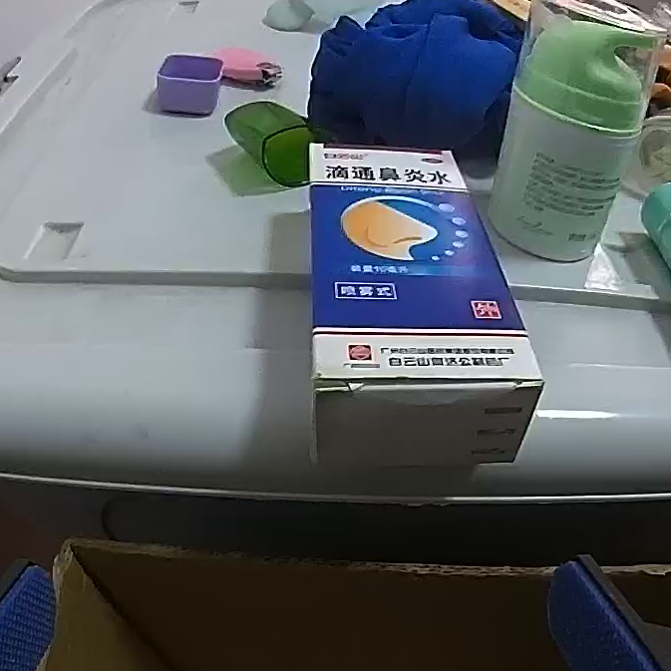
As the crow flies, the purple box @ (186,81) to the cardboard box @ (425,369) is 22cm.
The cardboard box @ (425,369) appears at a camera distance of 14cm.
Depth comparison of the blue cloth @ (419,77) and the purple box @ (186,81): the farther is the purple box.
